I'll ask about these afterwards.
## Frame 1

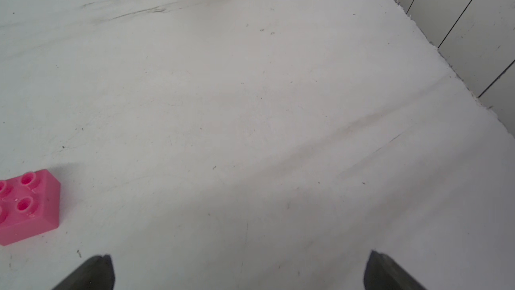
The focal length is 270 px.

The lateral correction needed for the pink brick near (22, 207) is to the left.
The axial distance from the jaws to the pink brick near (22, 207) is 0.056 m.
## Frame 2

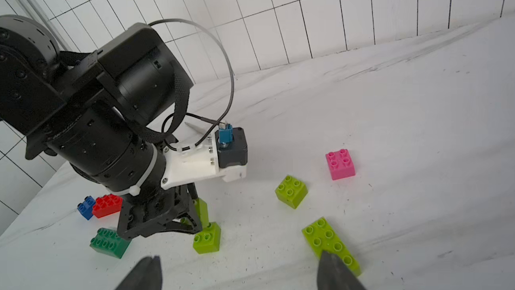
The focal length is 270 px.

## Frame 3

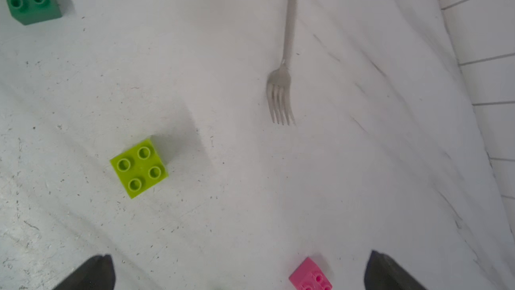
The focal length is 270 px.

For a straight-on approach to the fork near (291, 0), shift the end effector 0.058 m right and 0.065 m up.
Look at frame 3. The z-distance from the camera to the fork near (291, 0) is 0.301 m.
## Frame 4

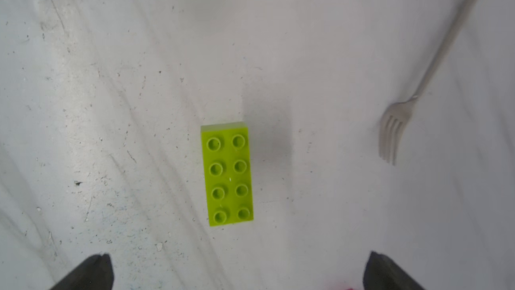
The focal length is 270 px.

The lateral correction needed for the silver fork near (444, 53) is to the right.
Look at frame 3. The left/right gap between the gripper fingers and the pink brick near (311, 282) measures 0.077 m right.
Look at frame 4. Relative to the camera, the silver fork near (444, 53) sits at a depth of 0.262 m.
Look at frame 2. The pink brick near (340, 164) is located 0.313 m from the end effector's fingertips.
